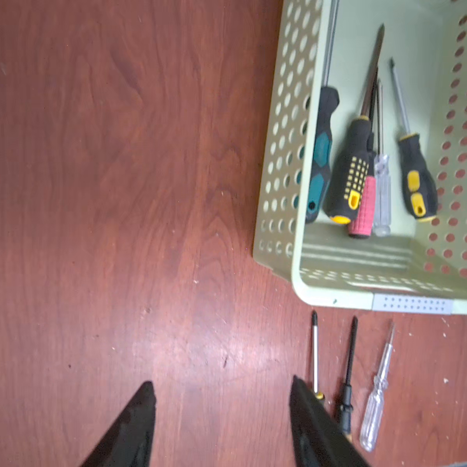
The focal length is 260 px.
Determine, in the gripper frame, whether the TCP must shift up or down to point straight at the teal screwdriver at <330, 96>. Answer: Up.
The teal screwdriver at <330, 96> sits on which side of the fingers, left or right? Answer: Right.
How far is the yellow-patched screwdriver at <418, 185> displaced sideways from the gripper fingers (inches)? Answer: 7.7 in right.
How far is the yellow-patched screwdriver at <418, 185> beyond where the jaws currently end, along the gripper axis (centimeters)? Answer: 19.7 cm.
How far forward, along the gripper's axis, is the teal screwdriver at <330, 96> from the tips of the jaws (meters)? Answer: 0.185 m.
